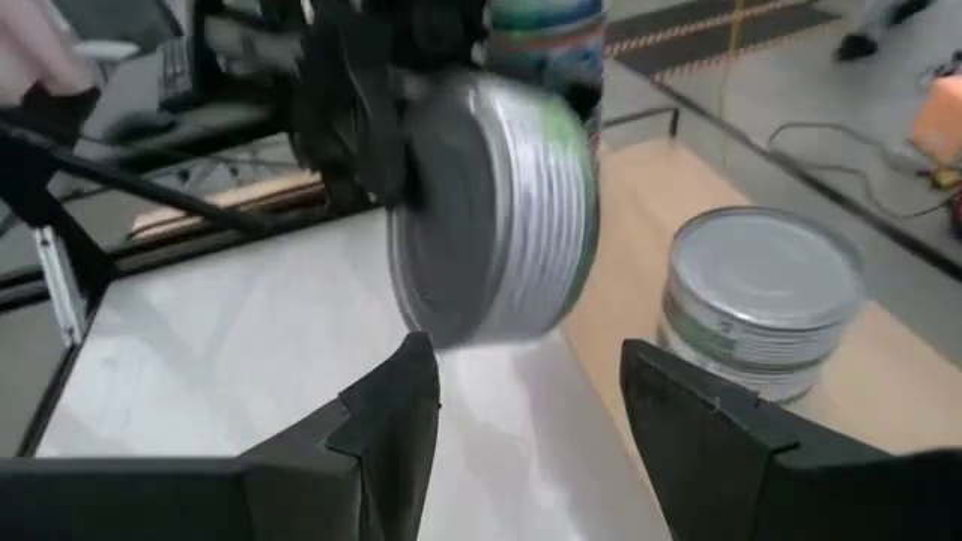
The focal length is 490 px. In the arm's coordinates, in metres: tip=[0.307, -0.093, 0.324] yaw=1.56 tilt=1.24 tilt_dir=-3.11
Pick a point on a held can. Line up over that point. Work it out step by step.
Held can: at (496, 211)
Where the gripper would land: below the image
Gap right in the image ~ -0.007 m
Gap up in the image ~ 0.044 m
Image right, in the arm's axes = (cos(yaw), sin(yaw)) = (cos(1.56), sin(1.56)) = (0.011, 1.000)
Image up, in the arm's axes = (-sin(yaw), cos(yaw)) = (-1.000, 0.011)
Move = gap right * image right + gap up * image up = -0.007 * (0.011, 1.000) + 0.044 * (-1.000, 0.011) = (-0.044, -0.007) m
Target = tip + move = (0.307, -0.093) + (-0.044, -0.007) = (0.263, -0.100) m
Distance to move = sqrt((-0.044)**2 + (-0.007)**2) = 0.045 m
Lined up already (within 0.02 m)? 0.045 >= 0.02, so no
